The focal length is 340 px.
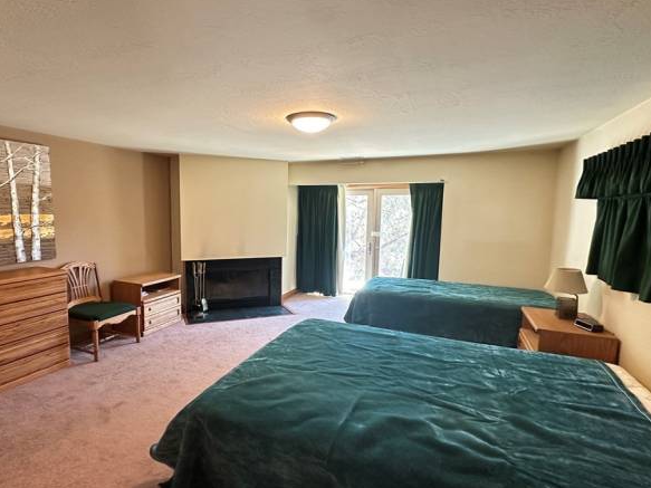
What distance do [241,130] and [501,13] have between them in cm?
221

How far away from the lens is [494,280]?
187 inches

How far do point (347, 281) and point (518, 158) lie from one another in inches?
129

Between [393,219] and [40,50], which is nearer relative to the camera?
[40,50]

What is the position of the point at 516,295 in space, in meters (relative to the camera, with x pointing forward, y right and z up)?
(4.02, 2.04, -0.55)

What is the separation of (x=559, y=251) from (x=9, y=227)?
5618 millimetres

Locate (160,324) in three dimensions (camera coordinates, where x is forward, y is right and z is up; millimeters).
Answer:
(4032, -2116, -1014)

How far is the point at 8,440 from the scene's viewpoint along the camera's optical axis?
1962 mm

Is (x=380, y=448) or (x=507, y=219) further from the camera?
(x=507, y=219)

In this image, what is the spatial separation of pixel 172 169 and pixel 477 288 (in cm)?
426

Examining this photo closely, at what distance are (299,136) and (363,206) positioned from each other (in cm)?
297

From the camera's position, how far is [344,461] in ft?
4.42

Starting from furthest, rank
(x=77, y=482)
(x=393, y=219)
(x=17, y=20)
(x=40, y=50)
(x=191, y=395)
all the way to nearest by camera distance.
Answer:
(x=393, y=219) > (x=191, y=395) > (x=77, y=482) > (x=40, y=50) > (x=17, y=20)

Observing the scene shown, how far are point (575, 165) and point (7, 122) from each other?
5.34 m

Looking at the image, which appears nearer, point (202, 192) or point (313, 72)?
point (313, 72)

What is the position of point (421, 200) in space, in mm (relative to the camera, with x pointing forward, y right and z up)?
(5519, 1448, 697)

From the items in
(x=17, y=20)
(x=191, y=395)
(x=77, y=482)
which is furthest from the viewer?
(x=191, y=395)

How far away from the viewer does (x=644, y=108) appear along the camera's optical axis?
8.02 ft

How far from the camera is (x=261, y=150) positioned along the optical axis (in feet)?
13.6

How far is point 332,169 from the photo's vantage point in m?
5.28

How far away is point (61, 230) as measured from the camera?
324cm

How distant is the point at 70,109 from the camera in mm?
2224

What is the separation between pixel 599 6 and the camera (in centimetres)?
127
